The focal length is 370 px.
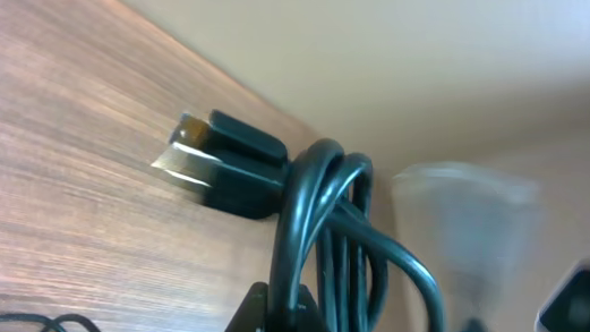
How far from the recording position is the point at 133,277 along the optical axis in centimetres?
38.6

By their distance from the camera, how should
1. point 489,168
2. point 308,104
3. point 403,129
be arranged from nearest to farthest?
1. point 308,104
2. point 403,129
3. point 489,168

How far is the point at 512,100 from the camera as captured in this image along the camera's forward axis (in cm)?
72.3

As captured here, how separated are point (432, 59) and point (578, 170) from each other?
463mm

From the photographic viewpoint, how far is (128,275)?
0.382m

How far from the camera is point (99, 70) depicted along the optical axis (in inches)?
16.99

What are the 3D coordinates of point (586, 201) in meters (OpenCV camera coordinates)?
(0.606, 0.074, 0.779)

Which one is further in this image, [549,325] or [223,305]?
[223,305]

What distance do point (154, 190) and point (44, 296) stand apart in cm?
16.1

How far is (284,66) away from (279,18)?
0.321 feet

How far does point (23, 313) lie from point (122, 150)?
0.193m

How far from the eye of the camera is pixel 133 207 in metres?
0.412

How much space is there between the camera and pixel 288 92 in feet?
2.233

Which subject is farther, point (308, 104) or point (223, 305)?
point (308, 104)

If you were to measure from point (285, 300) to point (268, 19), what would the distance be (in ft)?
1.711

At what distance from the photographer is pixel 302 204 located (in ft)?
0.273

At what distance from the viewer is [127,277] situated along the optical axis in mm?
381

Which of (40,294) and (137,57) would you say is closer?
(40,294)

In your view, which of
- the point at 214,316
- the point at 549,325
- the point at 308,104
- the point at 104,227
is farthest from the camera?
the point at 308,104

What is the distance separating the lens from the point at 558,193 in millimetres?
811

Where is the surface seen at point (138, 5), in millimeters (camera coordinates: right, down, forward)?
(-218, -224, 504)

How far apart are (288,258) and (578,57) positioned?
0.755 m

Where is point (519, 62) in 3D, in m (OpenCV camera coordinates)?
(0.379, -0.174, 0.634)
